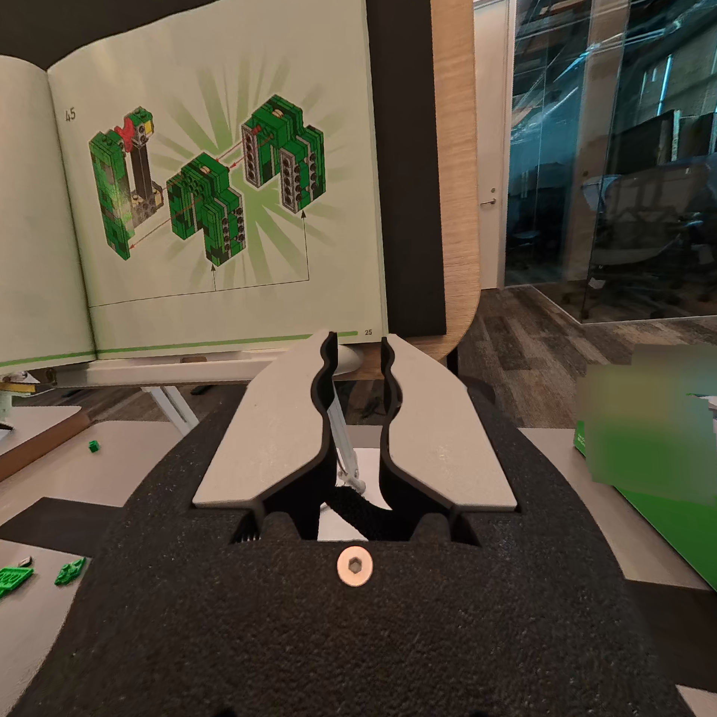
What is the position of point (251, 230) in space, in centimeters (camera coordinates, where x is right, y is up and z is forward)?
(-5.7, 6.8, 16.0)

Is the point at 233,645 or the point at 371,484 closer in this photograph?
the point at 233,645

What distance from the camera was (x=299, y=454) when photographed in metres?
0.073

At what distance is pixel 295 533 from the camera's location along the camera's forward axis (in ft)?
0.186

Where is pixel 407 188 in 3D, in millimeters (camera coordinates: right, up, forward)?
(23, 79, 140)

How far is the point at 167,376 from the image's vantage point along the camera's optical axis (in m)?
0.171

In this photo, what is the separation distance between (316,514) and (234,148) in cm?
26.0

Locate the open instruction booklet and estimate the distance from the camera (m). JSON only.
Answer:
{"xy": [217, 194], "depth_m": 0.162}

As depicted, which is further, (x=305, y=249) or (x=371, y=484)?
(x=371, y=484)

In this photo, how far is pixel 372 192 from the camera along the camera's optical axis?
14.3 cm

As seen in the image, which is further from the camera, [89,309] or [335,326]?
[89,309]

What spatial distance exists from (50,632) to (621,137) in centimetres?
518.9

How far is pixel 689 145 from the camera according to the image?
3.266m

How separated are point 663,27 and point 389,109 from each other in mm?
5755

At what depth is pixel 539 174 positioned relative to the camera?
3171 mm

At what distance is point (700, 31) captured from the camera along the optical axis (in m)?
3.210

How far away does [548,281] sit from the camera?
10.809ft

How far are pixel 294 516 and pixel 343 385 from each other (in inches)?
70.72
